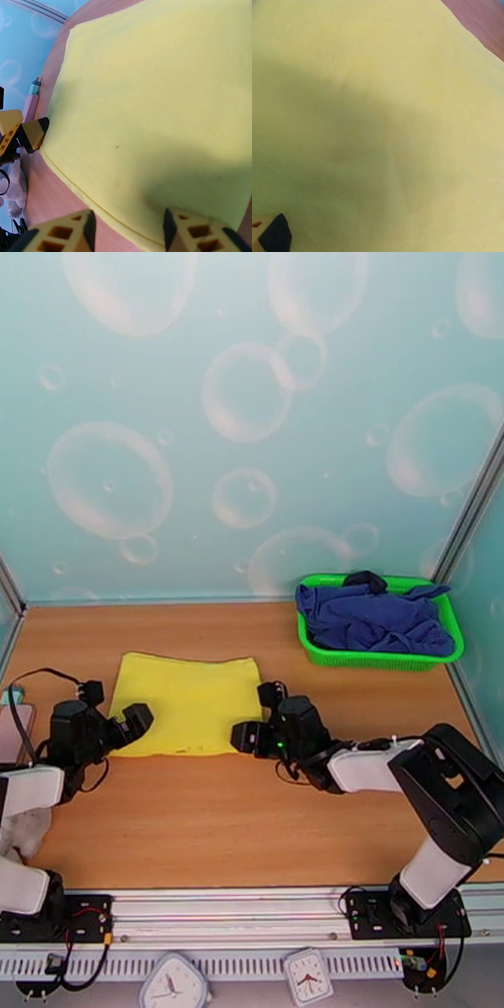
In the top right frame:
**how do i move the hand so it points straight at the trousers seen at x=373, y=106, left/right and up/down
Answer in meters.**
left by 0.019 meters, up by 0.018 meters

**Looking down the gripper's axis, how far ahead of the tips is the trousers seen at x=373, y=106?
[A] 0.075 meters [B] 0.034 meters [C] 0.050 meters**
A

